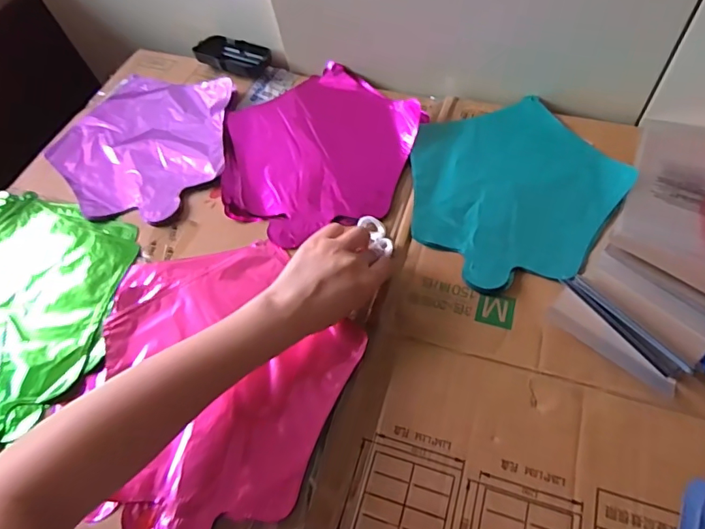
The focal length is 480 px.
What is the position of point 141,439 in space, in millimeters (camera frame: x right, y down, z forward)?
(-144, 119, 343)

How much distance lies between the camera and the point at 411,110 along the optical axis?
558mm

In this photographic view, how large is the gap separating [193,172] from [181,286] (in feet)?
0.491

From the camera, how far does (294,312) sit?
1.300 feet

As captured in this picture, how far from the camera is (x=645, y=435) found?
0.378 metres

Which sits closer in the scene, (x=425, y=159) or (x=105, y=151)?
(x=425, y=159)

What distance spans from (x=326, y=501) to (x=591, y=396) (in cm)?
23.2

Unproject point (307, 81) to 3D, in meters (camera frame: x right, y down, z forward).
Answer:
(-0.061, -0.252, 0.651)

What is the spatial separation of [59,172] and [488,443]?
570 millimetres

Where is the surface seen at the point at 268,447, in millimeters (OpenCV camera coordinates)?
(-69, 151, 411)

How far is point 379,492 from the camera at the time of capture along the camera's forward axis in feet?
1.261

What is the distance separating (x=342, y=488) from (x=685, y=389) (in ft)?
0.961

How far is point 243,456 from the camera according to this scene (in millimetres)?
409

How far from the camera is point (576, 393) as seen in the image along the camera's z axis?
1.303 ft

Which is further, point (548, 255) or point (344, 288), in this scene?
point (548, 255)

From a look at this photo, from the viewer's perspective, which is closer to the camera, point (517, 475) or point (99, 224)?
point (517, 475)

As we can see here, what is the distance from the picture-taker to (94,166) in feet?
1.961

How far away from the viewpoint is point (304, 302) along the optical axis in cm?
39.7

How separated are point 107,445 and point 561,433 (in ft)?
1.091

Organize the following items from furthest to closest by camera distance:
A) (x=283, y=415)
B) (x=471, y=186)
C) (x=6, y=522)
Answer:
(x=471, y=186) → (x=283, y=415) → (x=6, y=522)

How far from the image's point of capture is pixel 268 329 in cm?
38.9

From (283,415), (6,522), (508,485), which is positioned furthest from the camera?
(283,415)

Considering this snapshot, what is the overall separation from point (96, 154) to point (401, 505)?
537mm
